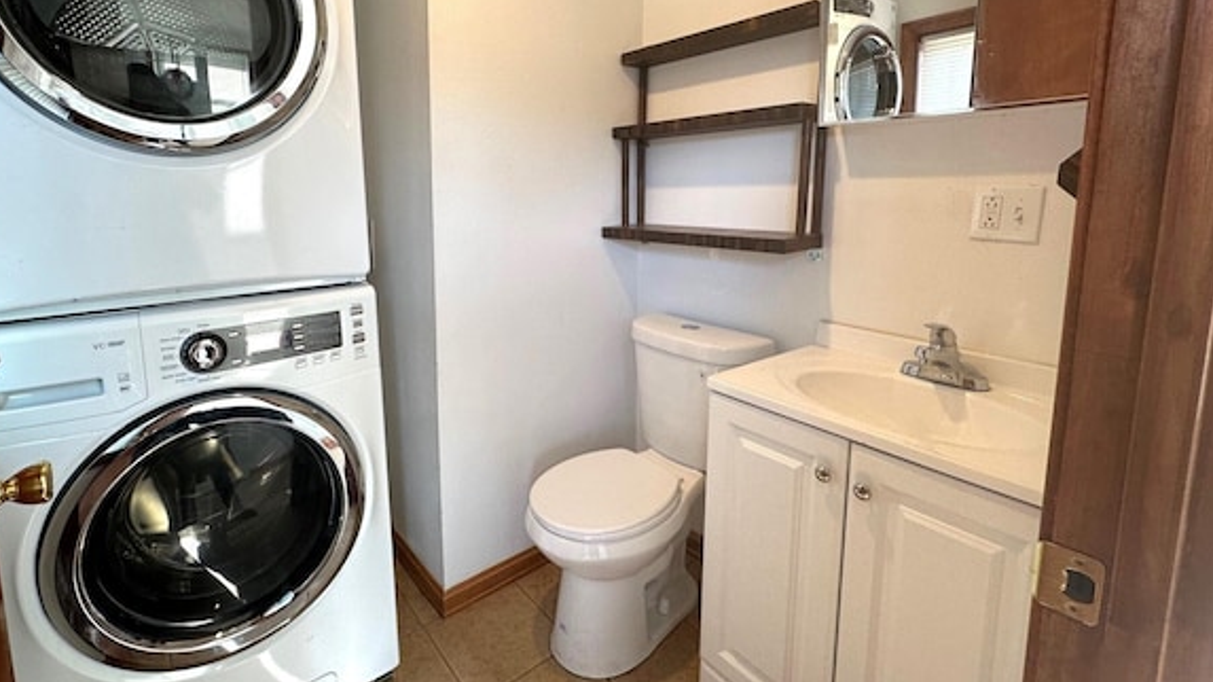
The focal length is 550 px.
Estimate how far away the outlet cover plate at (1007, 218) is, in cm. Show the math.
Edge pixels: (971, 214), (1042, 214)
Actual size ~ 14.8 cm
Apparent size = 1042 - 971 = 71 px
Depth = focal length * actual size / apparent size = 550 * 14.8 / 71 = 114.6 cm
